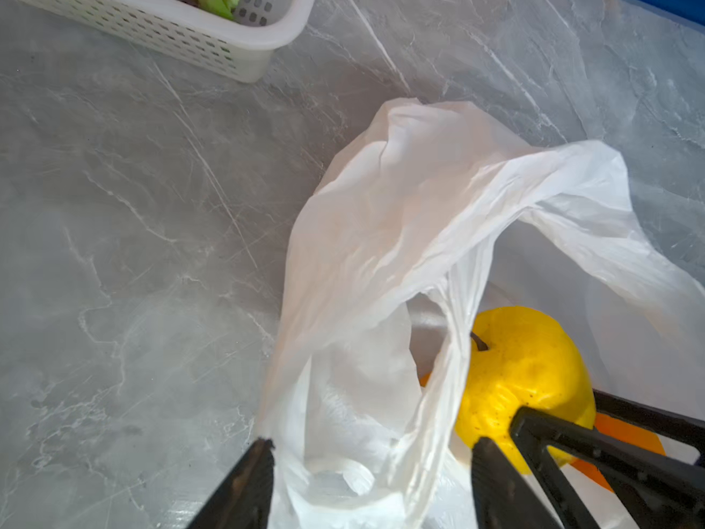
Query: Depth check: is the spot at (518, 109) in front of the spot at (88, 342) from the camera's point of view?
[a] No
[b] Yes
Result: [a] No
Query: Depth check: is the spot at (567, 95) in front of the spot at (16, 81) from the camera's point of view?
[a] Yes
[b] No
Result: [b] No
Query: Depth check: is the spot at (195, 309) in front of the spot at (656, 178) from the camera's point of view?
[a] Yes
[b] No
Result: [a] Yes
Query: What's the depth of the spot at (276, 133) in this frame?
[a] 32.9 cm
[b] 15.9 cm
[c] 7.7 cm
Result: [a] 32.9 cm
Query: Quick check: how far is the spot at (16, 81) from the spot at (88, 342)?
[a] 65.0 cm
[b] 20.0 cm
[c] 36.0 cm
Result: [b] 20.0 cm
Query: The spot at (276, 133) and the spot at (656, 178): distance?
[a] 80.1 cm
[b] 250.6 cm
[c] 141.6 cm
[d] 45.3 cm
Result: [d] 45.3 cm
